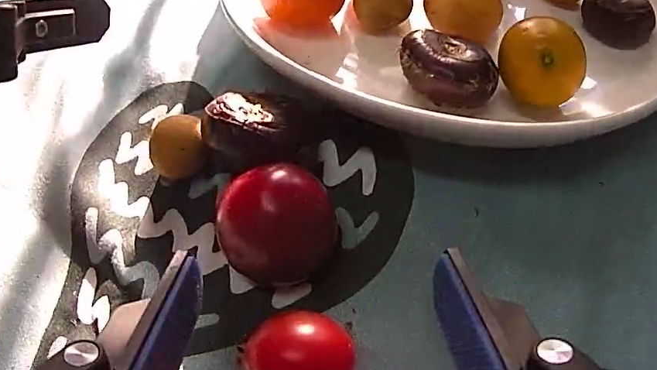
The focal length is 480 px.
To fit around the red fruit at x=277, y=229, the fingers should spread 0.037 meters.
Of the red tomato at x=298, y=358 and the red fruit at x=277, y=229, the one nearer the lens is the red tomato.
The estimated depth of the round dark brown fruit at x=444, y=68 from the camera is 0.177 meters.
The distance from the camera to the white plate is 0.216 meters.
